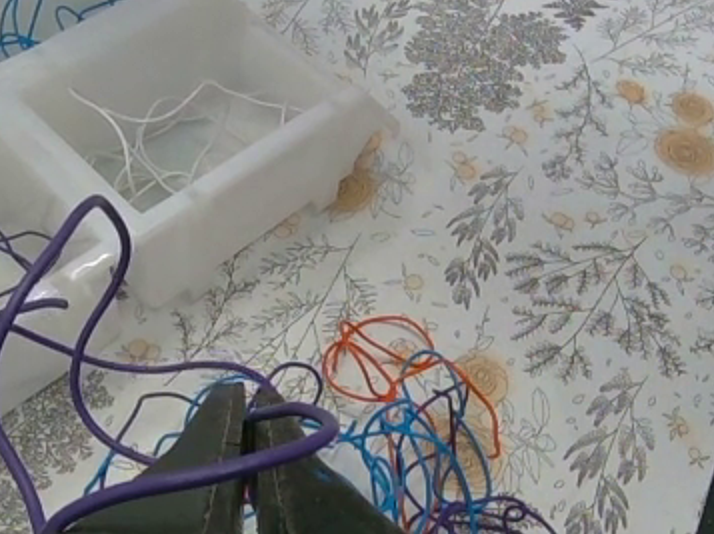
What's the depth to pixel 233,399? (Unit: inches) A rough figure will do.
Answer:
approx. 5 in
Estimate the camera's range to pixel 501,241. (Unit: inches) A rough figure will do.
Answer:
approx. 18 in
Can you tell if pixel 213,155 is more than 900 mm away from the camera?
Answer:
nope
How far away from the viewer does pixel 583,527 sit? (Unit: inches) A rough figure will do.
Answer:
approx. 14 in
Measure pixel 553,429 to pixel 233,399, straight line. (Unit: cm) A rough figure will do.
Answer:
approx. 29 cm
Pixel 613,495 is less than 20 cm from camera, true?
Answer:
nope
